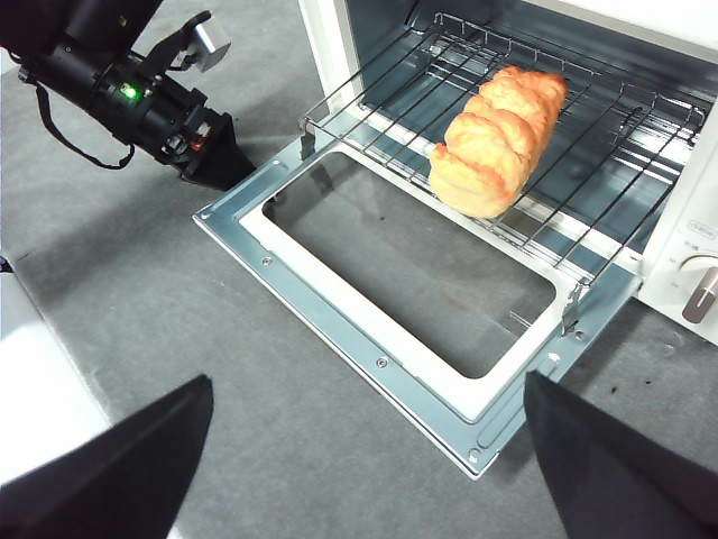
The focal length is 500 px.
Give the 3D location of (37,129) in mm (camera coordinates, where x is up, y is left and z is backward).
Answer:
(162, 386, -594)

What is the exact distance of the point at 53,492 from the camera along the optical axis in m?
0.074

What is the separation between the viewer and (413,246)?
0.416 meters

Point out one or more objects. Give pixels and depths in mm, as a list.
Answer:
- open door (370,359): 334 mm

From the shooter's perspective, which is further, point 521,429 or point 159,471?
point 521,429

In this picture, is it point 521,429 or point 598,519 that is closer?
point 598,519

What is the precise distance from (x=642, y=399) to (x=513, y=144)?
179 mm

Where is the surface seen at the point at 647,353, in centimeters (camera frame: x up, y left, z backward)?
(-5.6, -18.4, -33.5)

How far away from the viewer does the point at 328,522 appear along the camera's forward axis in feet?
1.017

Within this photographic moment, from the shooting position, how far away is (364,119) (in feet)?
1.347

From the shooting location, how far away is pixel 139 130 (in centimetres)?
38.5

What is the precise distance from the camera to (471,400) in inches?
12.14

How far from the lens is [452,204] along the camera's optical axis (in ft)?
1.030

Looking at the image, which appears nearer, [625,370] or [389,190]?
[625,370]

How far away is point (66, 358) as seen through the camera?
1.334ft

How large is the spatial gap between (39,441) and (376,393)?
24.9cm

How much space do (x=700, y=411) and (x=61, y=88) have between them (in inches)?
18.79

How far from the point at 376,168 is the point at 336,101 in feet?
0.254
